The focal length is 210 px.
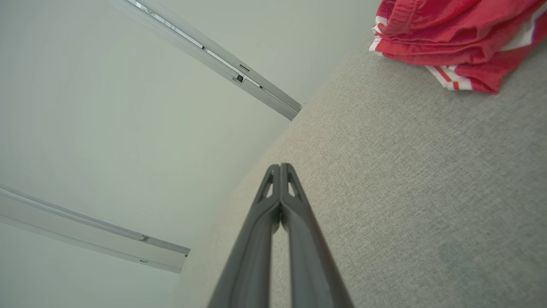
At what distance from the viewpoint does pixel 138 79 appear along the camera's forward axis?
27.75 inches

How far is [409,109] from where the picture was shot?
0.204 meters

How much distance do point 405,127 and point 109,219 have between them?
1.317 meters

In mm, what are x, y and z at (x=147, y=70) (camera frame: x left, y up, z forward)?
(415, 272, 691)

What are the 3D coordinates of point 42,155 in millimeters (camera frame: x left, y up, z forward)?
(949, -11, 832)

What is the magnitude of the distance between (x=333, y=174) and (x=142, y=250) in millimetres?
1230

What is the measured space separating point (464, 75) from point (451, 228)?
0.385 feet

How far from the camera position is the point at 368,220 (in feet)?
0.613

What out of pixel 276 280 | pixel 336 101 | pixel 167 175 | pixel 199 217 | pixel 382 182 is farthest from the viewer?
pixel 199 217

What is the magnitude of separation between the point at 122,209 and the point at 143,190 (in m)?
0.182

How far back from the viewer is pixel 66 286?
2.895ft

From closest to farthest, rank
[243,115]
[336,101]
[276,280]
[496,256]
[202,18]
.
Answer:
[496,256] < [276,280] < [336,101] < [202,18] < [243,115]

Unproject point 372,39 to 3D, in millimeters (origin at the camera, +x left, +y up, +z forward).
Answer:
(-161, 183, 337)

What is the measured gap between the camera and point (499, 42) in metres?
0.130

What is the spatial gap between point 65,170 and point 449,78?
1.269m

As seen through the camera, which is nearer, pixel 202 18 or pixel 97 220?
pixel 202 18

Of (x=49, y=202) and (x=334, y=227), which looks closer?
(x=334, y=227)

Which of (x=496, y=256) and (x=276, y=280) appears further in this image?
(x=276, y=280)

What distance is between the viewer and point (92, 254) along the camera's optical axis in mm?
954

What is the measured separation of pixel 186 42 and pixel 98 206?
2.952 feet

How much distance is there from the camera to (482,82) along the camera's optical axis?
14.9 cm

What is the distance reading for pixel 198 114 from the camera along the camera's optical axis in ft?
2.564

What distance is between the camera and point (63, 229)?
101.1 centimetres
